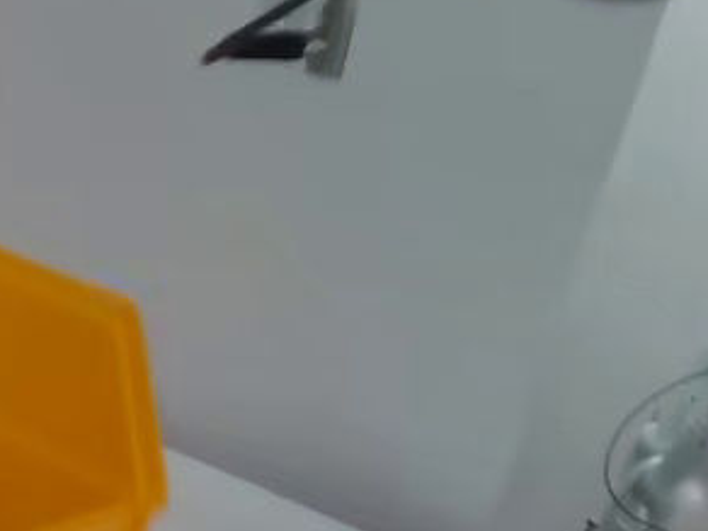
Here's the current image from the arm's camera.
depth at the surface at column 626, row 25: 0.834 meters.
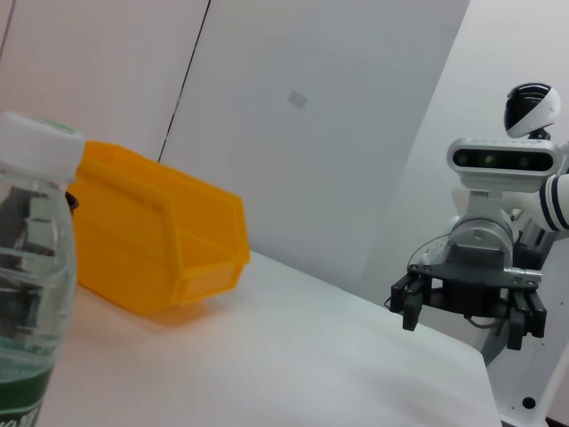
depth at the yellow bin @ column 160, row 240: 0.481 meters.
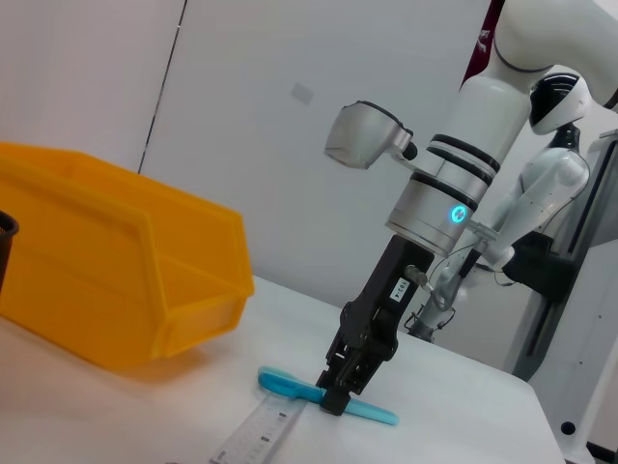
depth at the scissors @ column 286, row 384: 0.474 meters.
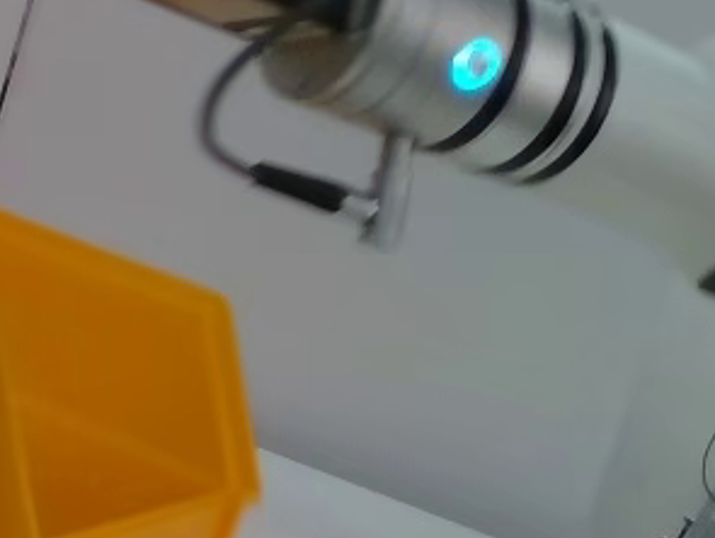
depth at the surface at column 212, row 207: 0.863 meters.
